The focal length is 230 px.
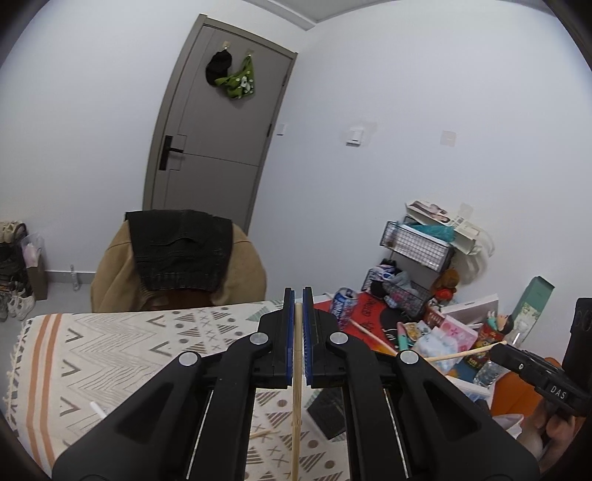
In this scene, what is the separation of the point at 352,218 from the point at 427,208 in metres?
0.428

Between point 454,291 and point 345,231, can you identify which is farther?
point 345,231

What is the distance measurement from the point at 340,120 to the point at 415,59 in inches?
22.28

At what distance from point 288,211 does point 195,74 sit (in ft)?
3.847

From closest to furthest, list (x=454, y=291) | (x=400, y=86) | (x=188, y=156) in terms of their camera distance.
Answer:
(x=454, y=291)
(x=400, y=86)
(x=188, y=156)

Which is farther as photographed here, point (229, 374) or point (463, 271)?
point (463, 271)

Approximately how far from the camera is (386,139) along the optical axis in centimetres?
93.3

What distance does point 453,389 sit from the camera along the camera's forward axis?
0.046 metres

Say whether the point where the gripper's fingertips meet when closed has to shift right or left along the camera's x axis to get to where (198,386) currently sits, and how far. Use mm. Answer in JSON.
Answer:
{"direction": "left", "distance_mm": 32}

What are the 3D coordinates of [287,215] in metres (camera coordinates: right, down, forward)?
(-0.055, -0.145, 1.500)

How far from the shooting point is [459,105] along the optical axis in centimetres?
63.1

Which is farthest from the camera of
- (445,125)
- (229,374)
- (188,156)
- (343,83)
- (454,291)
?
(188,156)

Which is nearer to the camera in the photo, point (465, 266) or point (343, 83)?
point (465, 266)

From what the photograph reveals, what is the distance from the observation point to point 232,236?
0.657 meters

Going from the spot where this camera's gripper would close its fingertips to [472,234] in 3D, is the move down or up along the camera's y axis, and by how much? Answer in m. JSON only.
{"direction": "up", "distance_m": 0.044}

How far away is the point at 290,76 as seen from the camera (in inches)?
59.98

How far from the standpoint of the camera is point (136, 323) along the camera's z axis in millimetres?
365

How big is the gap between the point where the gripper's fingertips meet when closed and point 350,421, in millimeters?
86

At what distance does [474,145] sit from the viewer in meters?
0.613

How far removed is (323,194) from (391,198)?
1.379 ft

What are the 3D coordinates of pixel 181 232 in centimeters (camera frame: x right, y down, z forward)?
(-30.1, -1.1, 55.0)

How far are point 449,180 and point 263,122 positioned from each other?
4.572 feet

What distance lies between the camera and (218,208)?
5.540 feet

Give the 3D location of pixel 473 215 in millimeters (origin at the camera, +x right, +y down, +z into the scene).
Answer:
(648, -80, 640)

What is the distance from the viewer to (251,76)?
1.318 meters

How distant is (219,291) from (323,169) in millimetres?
919

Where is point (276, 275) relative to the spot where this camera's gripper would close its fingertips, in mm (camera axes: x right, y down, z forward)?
(-137, 239, 1460)
